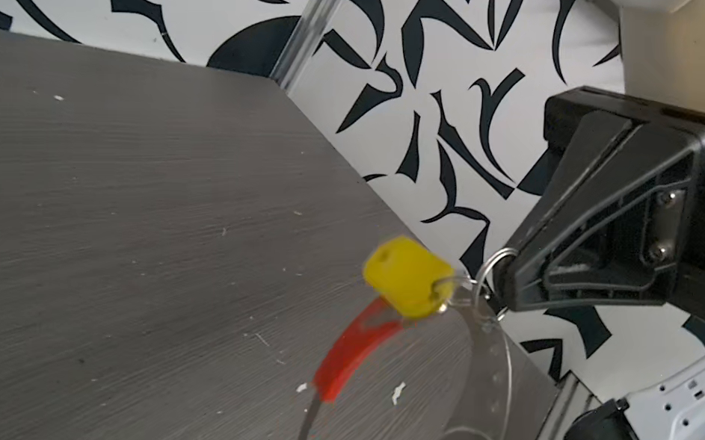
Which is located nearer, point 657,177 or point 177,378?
point 657,177

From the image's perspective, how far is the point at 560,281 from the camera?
0.157 m

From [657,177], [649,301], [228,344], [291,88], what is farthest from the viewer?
[291,88]

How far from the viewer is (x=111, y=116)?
0.638 m

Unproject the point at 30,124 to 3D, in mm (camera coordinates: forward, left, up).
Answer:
(564, 294, 85)

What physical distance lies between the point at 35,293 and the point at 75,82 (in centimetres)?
30.4

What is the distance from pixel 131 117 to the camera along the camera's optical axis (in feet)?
2.163

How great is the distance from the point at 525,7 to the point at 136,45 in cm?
57.4

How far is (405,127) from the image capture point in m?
0.892

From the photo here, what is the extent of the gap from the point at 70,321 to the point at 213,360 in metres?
0.102

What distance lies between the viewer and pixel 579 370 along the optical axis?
0.755 meters

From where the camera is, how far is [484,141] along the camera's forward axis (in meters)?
0.808

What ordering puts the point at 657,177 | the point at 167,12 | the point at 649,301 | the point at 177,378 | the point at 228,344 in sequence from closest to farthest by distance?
1. the point at 657,177
2. the point at 649,301
3. the point at 177,378
4. the point at 228,344
5. the point at 167,12

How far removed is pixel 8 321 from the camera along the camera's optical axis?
405 mm

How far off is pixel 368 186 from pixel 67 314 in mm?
511

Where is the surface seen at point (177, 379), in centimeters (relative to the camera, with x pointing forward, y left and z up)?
(43.0, 12.8, -11.6)

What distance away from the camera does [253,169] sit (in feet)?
2.340

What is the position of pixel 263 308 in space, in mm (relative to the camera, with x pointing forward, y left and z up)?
(533, 81, -83)

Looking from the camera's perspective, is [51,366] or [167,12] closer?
[51,366]

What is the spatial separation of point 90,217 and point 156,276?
0.077 m

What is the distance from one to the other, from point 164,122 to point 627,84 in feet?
1.960

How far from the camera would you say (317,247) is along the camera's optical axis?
2.157 feet

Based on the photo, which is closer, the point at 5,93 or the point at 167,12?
the point at 5,93
